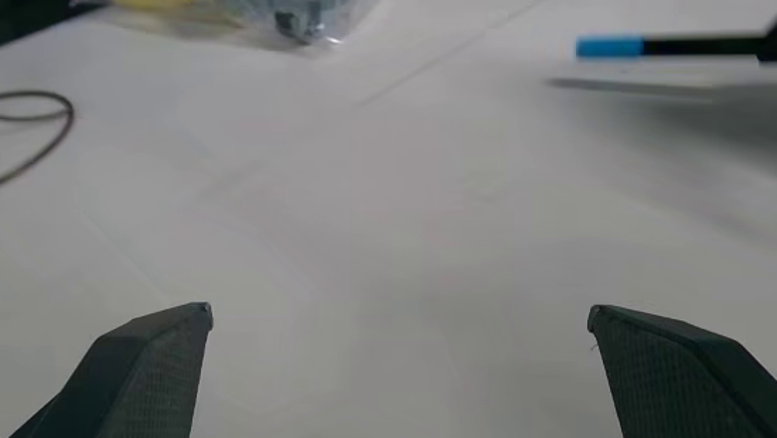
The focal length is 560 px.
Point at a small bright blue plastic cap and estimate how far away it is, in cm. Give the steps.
Pixel: (590, 47)
Edge pixels: (576, 48), (643, 48)
Apparent size = 643 - 576 = 67 px
Physical size ≈ 3.7 cm
Depth = focal length · physical size / apparent size = 560 · 3.7 / 67 = 30.9 cm
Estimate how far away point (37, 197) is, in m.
0.328
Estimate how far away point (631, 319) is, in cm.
9.1
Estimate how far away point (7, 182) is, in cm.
34.8
